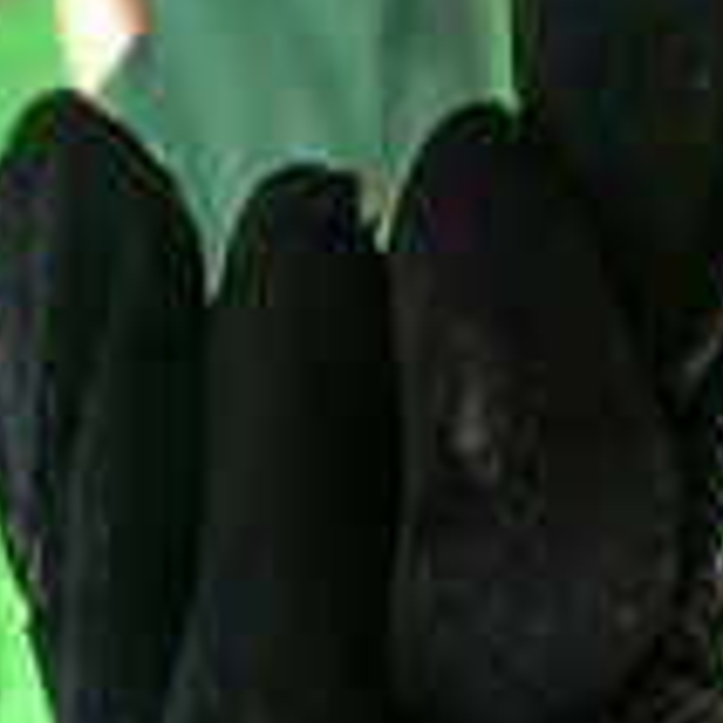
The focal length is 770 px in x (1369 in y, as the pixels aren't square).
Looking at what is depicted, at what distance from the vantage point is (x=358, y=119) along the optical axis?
776 millimetres

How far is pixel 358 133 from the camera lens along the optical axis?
777mm

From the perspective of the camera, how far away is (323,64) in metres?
0.771

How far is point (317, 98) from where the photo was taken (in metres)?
0.776

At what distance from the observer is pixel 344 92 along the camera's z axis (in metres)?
0.774
